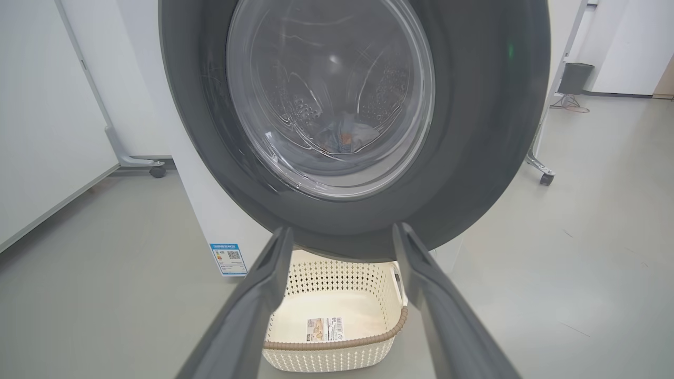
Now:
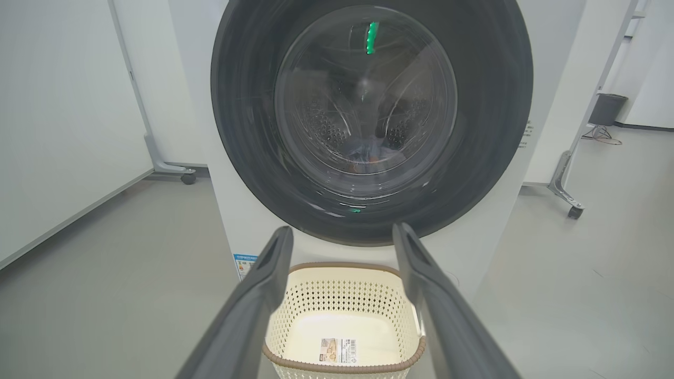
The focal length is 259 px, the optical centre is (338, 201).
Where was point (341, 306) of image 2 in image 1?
[325, 286]
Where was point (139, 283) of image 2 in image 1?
[114, 283]
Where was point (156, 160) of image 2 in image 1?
[120, 154]
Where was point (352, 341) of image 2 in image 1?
[337, 319]
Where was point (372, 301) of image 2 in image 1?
[355, 278]
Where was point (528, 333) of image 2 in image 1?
[505, 296]
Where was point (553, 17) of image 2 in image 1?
out of view
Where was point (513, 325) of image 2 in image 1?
[491, 290]
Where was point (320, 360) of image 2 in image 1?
[307, 340]
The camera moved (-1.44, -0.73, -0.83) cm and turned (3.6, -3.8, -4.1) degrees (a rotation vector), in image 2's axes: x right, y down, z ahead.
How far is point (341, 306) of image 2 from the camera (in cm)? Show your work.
Match in image 1: (325, 286)
Lens distortion: small
Corrected for the turn = (325, 286) rotated by (-3.6, 3.8, 4.1) degrees = (335, 304)
Parallax in x = 335 - 341 = -6 px, too small to triangulate
Depth by eye ~ 60.0 cm
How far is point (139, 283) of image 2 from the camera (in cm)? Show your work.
Match in image 1: (114, 283)
Lens distortion: too large to triangulate
Depth by eye ~ 58.9 cm
